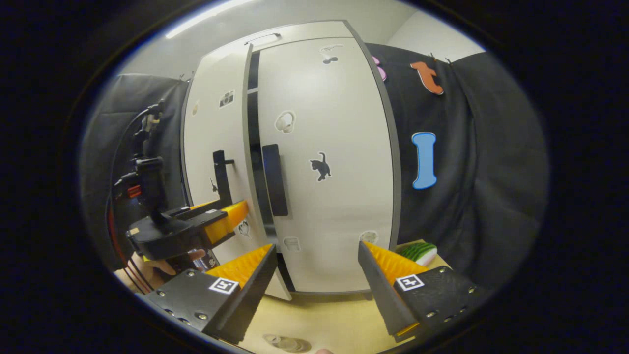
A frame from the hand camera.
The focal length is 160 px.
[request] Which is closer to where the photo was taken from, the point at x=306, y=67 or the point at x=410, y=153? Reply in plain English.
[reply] The nearer one is the point at x=306, y=67.
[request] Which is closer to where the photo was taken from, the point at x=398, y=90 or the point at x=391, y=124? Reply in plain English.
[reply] The nearer one is the point at x=391, y=124.
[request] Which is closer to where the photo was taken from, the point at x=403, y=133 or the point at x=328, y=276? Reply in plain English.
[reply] The nearer one is the point at x=328, y=276.
